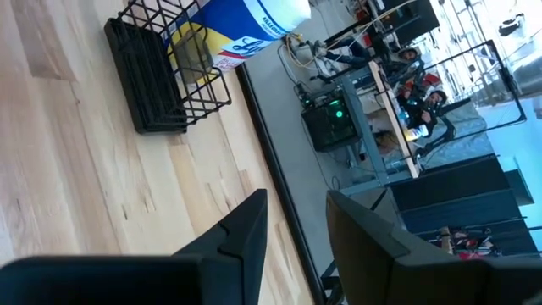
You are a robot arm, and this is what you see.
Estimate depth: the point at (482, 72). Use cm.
349.0 cm
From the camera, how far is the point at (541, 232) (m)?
3.865 m
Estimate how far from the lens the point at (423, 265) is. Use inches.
1.9 in
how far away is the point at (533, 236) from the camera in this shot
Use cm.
392.3 cm
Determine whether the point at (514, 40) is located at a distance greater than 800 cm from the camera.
No
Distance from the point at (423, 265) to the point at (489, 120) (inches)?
183.1 in
